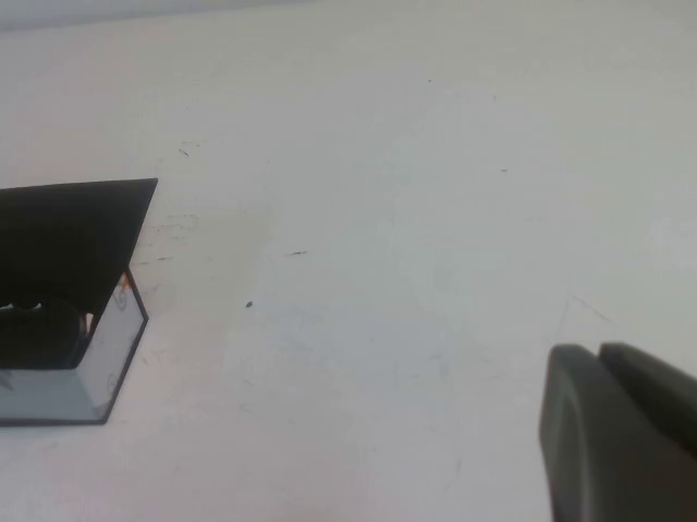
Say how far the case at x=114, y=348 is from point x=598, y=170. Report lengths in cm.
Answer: approximately 30.3 cm
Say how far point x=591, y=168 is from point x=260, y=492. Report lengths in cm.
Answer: approximately 28.9 cm
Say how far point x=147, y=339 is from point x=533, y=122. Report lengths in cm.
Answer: approximately 30.5 cm
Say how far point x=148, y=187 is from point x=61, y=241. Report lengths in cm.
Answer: approximately 5.4 cm
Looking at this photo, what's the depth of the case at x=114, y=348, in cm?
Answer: approximately 30.8 cm
